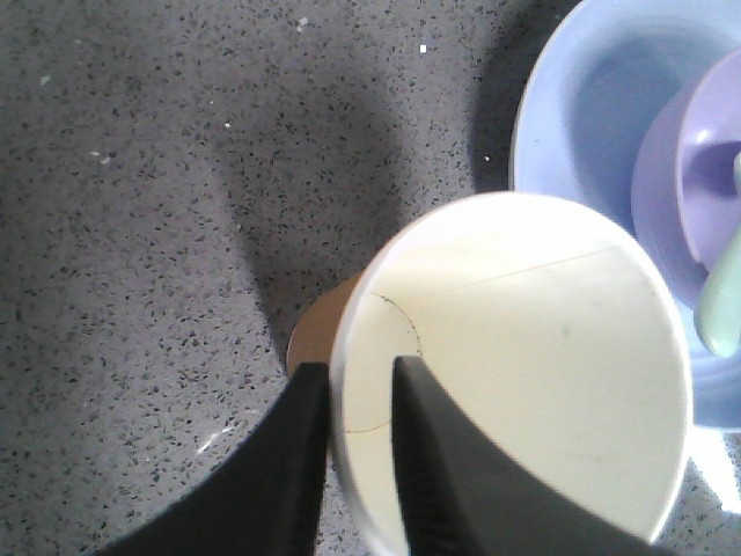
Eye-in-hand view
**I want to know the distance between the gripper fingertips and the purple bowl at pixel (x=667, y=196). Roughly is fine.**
About 7 in.

